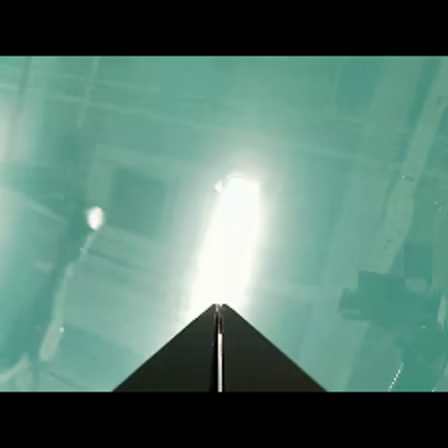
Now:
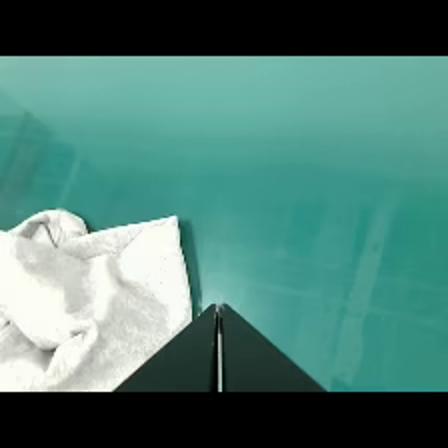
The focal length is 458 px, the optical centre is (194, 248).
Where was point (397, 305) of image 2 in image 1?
out of view
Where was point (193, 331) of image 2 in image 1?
on the gripper
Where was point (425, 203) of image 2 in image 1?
out of view
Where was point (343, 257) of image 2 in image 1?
[388, 131]
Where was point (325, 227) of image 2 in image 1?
[368, 91]
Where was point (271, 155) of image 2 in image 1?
out of view
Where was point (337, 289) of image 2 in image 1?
[377, 173]
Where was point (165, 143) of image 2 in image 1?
out of view
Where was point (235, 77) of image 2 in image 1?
out of view
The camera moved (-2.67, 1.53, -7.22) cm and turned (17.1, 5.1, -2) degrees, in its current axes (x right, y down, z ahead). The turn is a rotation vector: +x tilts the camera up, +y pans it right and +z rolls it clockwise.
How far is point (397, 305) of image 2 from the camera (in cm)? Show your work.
In image 1: out of view, so can't triangulate
Depth ≈ 40.6 cm
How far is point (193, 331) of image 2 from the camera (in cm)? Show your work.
In image 1: it moves with the camera, so can't triangulate
Depth ≈ 14.0 cm
